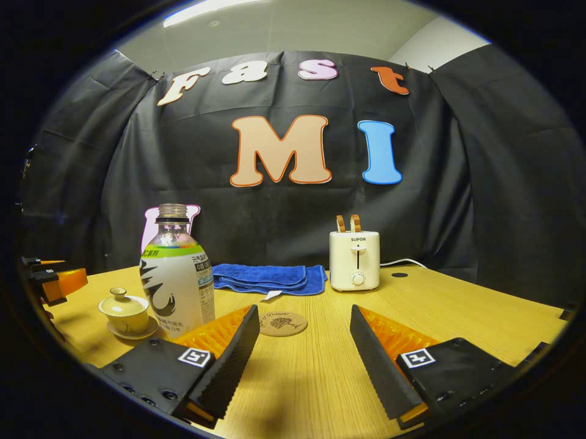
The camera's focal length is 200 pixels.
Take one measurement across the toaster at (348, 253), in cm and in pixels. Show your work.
True size ≈ 14.3 cm
Edge pixels: (329, 253), (379, 253)
Size in pixels = 379 - 329 = 50 px
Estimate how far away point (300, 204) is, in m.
0.770
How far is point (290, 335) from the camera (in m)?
0.287
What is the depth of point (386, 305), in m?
0.402
